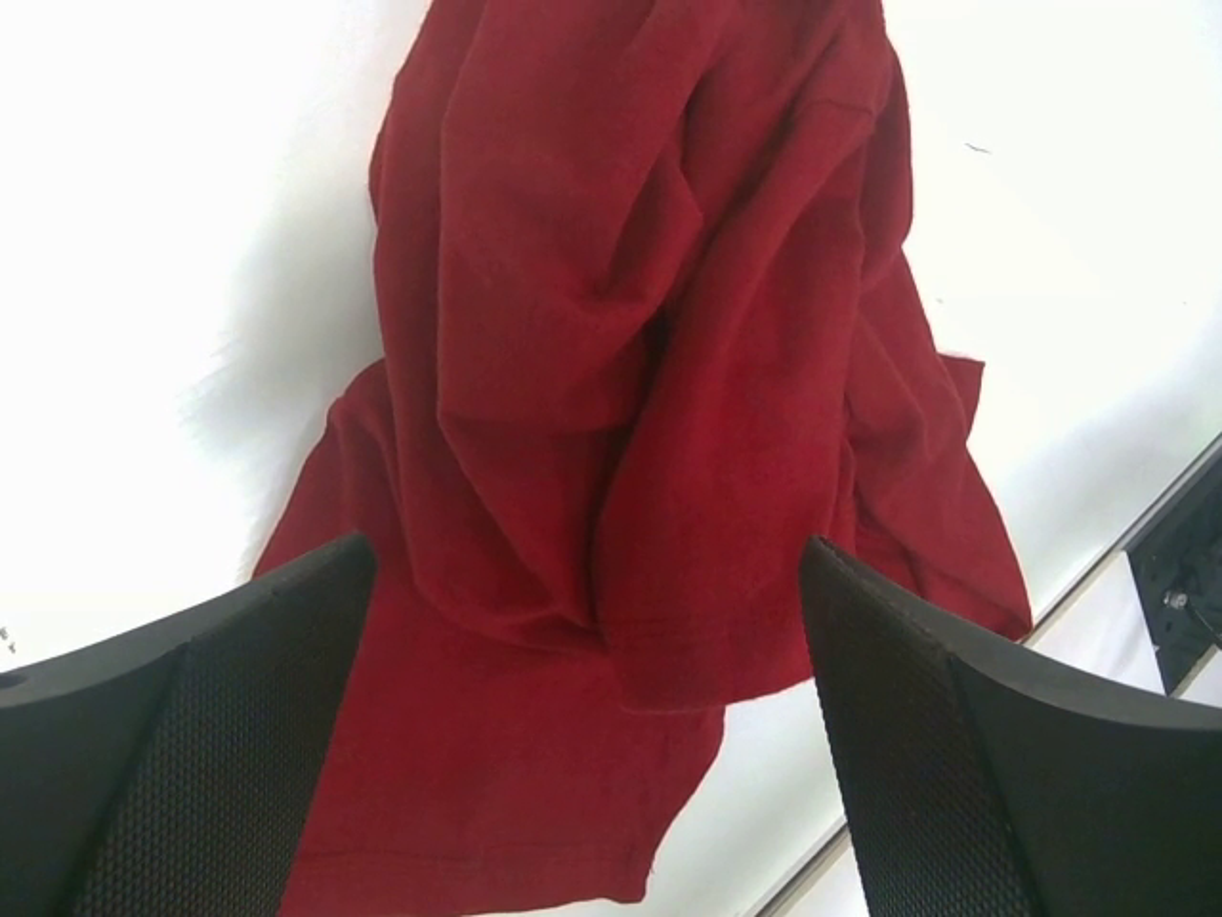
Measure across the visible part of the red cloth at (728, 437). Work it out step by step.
Actual span ≈ 24.7 cm
Edges: (302, 469), (970, 419)
Apparent span = √((970 − 302)² + (469 − 419)²) = 670 px
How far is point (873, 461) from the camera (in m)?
0.265
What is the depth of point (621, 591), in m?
0.214
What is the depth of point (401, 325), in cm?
20.9
